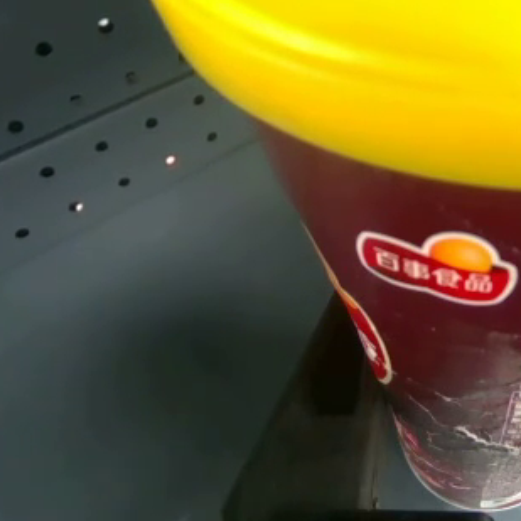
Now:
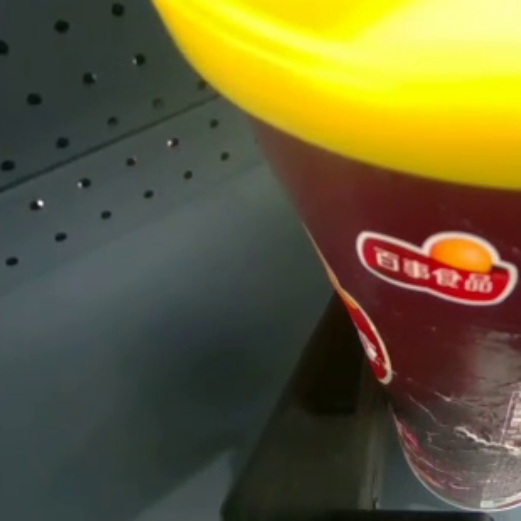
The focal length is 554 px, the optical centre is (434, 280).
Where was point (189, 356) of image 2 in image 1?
[177, 372]
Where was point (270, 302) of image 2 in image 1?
[267, 308]
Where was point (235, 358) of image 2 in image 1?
[228, 374]
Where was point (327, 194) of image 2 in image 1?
on the gripper
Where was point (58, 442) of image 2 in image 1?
[27, 474]
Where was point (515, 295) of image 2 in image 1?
on the gripper
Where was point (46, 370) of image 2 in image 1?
[12, 388]
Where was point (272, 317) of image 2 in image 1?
[270, 326]
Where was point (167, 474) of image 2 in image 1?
[153, 512]
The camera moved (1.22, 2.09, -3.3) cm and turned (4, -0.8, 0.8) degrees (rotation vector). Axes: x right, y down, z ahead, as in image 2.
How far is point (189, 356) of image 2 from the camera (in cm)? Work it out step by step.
Match in image 1: (177, 372)
Lens distortion: small
With the camera's turn undone = (177, 372) rotated by (-4, 0.8, -0.8) degrees = (184, 415)
Disparity in y = 415 - 356 = 59 px
Pixels from centre = 415 - 280 = 135 px
Depth = (focal length * move down - pixels from centre * move ahead) / disparity = (554 * 2.09 - 135 * (-3.3)) / 59 = (1157.86 - (-445.5)) / 59 = 1603.36 / 59 = 27.2 cm
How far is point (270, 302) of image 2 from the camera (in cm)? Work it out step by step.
Match in image 1: (267, 308)
Lens distortion: small
With the camera's turn undone = (267, 308) rotated by (-4, 0.8, -0.8) degrees = (275, 349)
Disparity in y = 349 - 302 = 47 px
Pixels from centre = 349 - 280 = 69 px
Depth = (focal length * move down - pixels from centre * move ahead) / disparity = (554 * 2.09 - 69 * (-3.3)) / 47 = (1157.86 - (-227.7)) / 47 = 1385.56 / 47 = 29.5 cm
